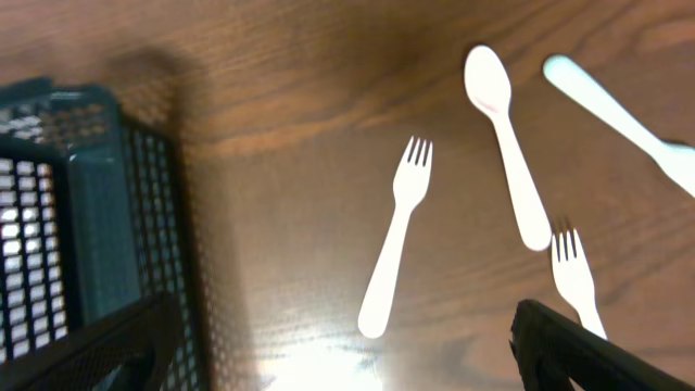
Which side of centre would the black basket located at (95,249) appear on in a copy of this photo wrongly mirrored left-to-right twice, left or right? Left.
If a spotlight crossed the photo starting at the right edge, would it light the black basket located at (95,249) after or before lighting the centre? After.
